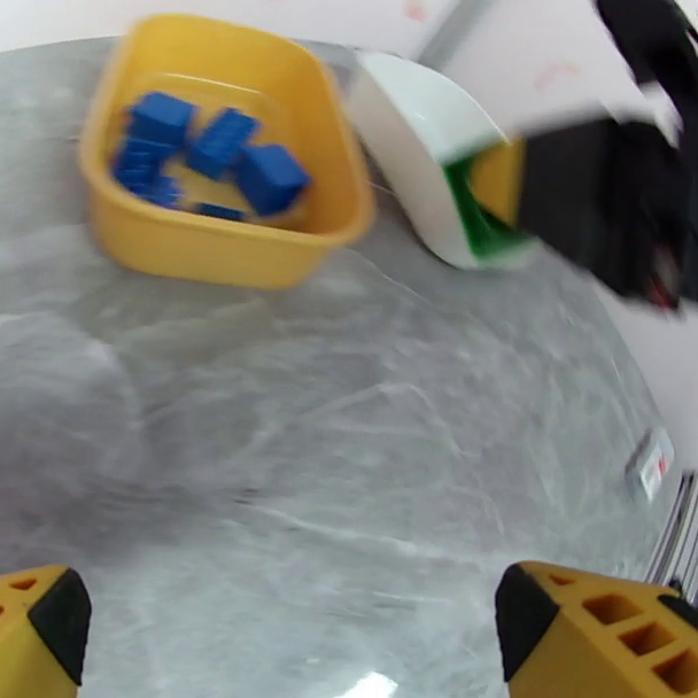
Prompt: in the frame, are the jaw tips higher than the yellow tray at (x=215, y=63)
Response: no

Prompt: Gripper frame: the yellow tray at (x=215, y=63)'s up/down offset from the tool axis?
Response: 5.7 inches up

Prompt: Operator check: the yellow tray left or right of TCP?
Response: left

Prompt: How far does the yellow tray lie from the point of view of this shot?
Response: 13.2 inches

